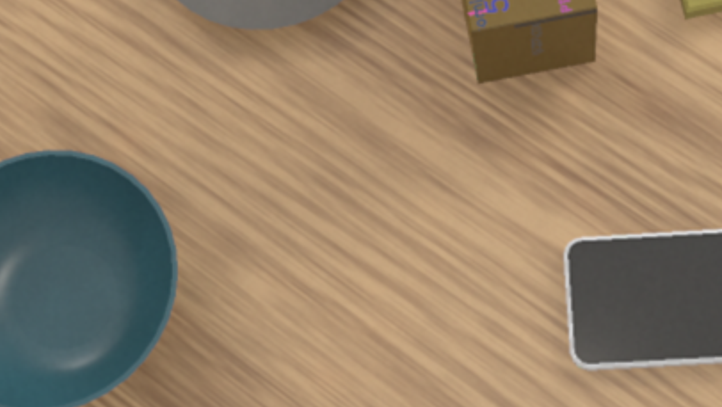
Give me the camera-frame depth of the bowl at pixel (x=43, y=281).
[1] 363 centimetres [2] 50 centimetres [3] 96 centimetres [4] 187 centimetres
3

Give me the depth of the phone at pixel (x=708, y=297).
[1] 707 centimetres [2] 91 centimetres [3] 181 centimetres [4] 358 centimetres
2

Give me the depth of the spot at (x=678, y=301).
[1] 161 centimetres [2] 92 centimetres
2

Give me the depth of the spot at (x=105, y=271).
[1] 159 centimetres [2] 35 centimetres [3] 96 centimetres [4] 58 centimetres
3

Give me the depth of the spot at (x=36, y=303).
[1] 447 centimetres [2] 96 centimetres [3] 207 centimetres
2

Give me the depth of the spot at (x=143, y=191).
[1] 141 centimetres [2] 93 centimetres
2

